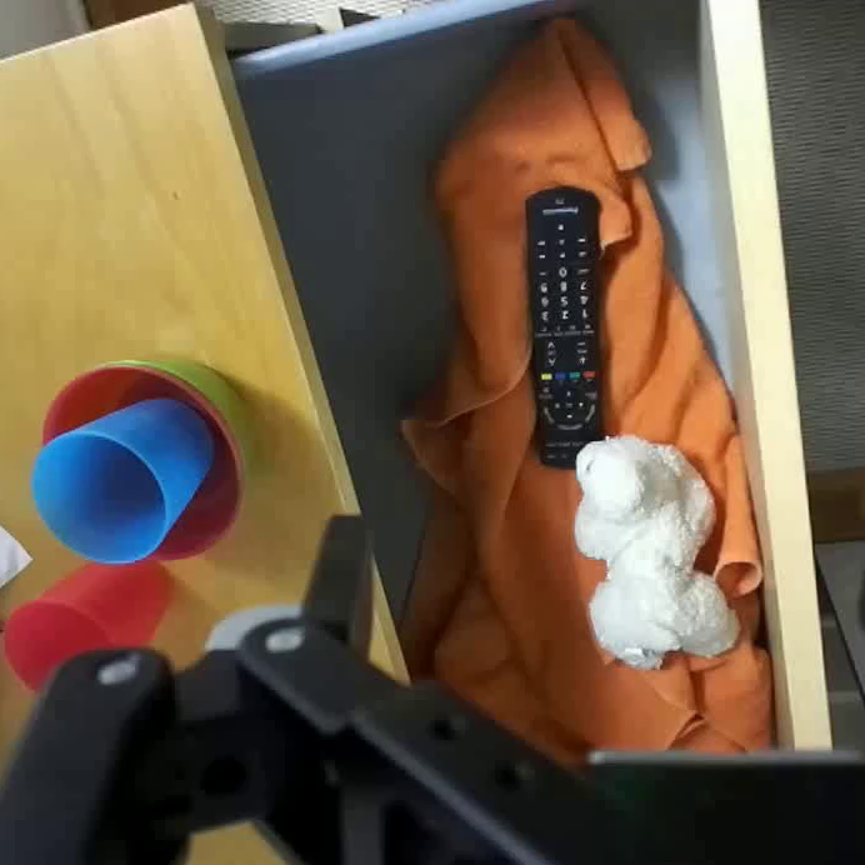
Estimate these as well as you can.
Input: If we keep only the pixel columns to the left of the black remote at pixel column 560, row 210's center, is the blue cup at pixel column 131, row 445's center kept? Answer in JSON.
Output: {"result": "yes"}
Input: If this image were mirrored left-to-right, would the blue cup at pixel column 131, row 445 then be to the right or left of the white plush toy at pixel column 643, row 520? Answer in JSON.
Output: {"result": "right"}
